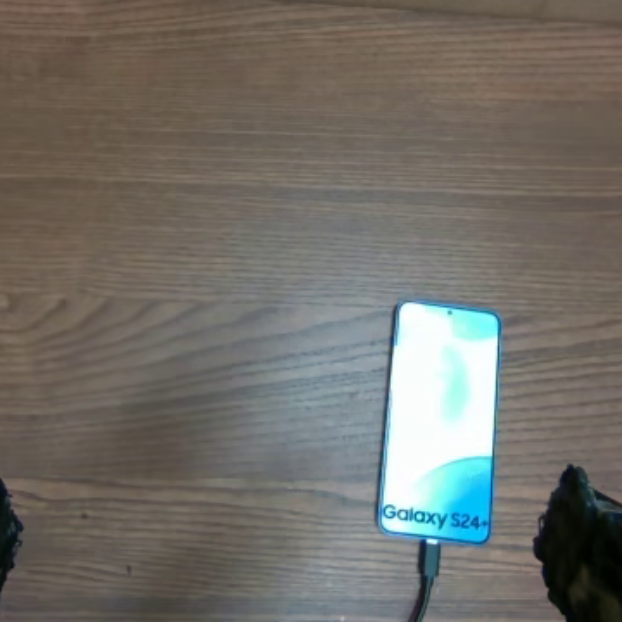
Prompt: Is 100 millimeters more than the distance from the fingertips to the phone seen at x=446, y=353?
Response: No.

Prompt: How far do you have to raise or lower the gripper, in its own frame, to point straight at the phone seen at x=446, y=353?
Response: 127 millimeters down.

